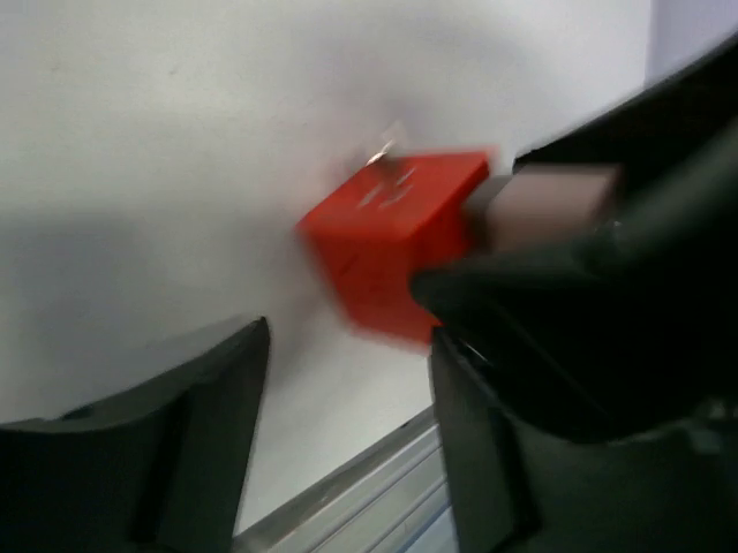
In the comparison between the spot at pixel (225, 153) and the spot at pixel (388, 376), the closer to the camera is the spot at pixel (225, 153).
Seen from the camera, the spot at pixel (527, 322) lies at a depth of 4.1 inches.
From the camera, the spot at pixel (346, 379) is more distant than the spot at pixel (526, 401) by 5.1 inches.
